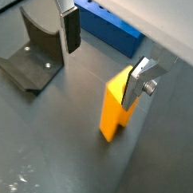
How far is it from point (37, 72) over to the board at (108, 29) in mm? 195
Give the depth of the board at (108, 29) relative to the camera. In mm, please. 324
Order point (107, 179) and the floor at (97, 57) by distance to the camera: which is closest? point (107, 179)
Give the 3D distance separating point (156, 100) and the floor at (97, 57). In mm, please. 161
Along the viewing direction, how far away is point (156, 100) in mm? 262
